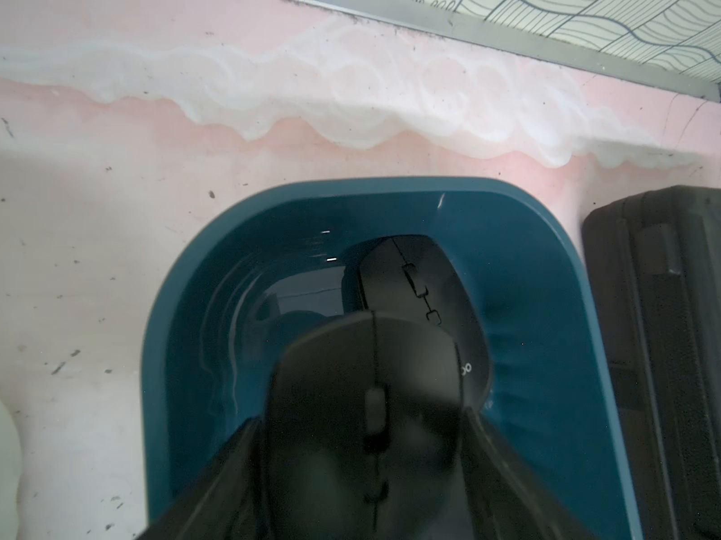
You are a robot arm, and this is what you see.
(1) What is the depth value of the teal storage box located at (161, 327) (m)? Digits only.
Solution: 0.079
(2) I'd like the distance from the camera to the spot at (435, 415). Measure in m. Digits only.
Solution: 0.085
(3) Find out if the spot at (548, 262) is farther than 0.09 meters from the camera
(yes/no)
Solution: Yes
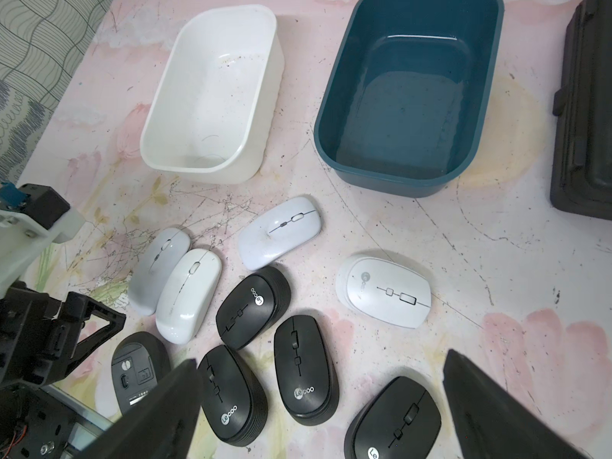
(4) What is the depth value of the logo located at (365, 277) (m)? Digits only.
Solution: 0.263
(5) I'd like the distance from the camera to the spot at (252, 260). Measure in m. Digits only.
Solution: 0.317
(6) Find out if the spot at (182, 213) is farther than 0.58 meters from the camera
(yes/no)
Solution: No
